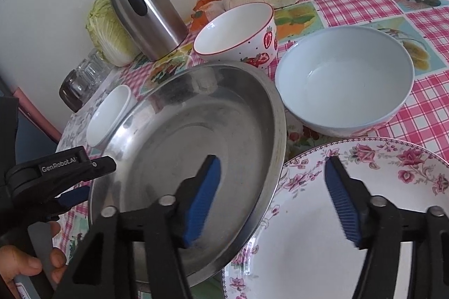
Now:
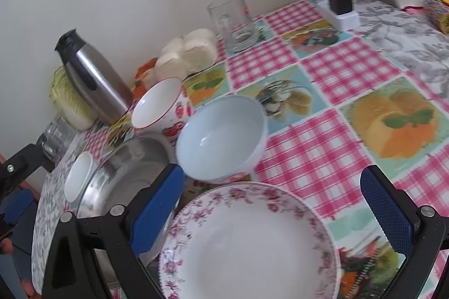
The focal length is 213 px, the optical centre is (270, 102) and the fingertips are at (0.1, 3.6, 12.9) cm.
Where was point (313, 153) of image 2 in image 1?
[440, 115]
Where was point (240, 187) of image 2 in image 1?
[370, 145]
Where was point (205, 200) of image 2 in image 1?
[314, 159]
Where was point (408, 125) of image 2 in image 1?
out of view
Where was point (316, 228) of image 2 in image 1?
out of view
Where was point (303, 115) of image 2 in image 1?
[423, 69]
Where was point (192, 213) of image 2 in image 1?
[288, 178]
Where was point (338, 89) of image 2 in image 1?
out of view
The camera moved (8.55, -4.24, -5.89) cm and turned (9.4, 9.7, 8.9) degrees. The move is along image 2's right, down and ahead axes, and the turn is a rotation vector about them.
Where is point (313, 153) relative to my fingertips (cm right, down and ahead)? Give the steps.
Match in image 1: (440, 115)
Lens distortion: too large to triangulate
Depth by eye ≈ 23.5 cm
Right of the camera ≈ 4.9 cm
Down from the camera ≈ 5.8 cm
Offset = (right, down, depth) − fingertips = (4.9, 5.8, 23.5) − (0.1, 3.6, 12.9) = (4.8, 2.2, 10.6) cm
Between the fingers? no
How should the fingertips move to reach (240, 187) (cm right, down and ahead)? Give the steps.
Match in image 1: (370, 145)
Lens distortion: too large to triangulate
Depth by eye ≈ 20.4 cm
Right of the camera ≈ -3.1 cm
Down from the camera ≈ 8.7 cm
Offset = (right, down, depth) − fingertips = (-3.1, 8.7, 20.4) − (0.1, 3.6, 12.9) = (-3.2, 5.1, 7.5) cm
Between the fingers? no
